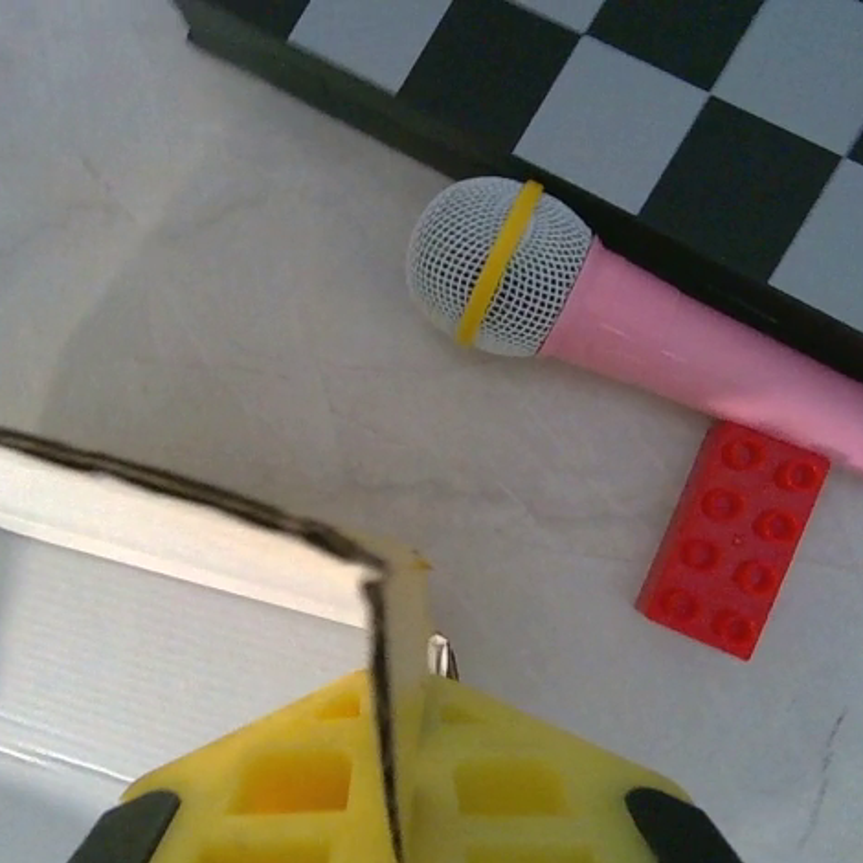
**Question:** The red toy brick: how long (m)?
**Answer:** 0.062

**Question:** Taking depth into account, what's the distance between the black-and-white checkerboard at (795, 138) and the red toy brick at (755, 485) (m)?
**Answer:** 0.097

